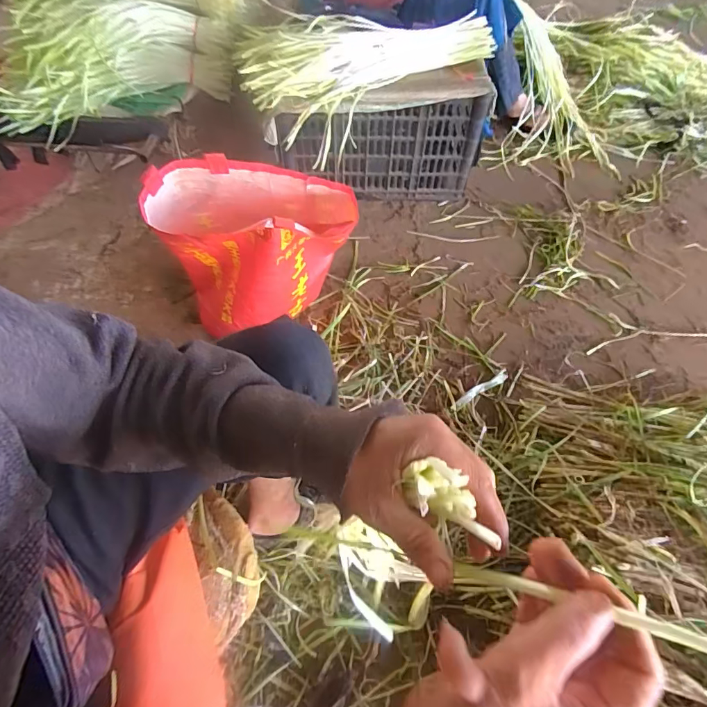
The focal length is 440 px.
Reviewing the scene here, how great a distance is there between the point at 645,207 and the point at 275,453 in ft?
4.645

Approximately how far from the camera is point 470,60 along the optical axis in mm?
1080

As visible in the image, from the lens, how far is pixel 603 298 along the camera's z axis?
107.5 cm

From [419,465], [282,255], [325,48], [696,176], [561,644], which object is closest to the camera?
[561,644]

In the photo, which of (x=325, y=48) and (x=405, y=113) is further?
(x=405, y=113)

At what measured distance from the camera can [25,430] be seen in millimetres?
317

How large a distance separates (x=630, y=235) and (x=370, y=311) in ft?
2.540

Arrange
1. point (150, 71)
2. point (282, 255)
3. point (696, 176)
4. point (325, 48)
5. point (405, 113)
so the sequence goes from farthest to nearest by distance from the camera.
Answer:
1. point (696, 176)
2. point (150, 71)
3. point (405, 113)
4. point (325, 48)
5. point (282, 255)

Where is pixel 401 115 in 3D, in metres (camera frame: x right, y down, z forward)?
(0.115, -0.569, 1.053)

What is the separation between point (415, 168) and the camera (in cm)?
117.5

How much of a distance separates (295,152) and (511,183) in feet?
2.147

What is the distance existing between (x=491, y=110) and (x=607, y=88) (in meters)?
0.702

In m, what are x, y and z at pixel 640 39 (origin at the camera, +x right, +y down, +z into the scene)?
(0.973, -1.064, 1.491)

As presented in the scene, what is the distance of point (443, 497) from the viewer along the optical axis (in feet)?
0.768

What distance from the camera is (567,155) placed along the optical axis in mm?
1379

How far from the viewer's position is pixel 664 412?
872 mm

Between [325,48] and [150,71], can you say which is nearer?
[325,48]

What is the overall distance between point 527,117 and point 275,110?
0.842 m

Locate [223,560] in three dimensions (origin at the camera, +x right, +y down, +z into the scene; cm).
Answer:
(-16.7, 26.5, 56.5)

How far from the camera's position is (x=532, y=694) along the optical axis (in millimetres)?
182

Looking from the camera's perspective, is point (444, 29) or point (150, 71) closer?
point (444, 29)

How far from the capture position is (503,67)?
46.75 inches

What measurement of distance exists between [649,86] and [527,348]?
3.659 feet
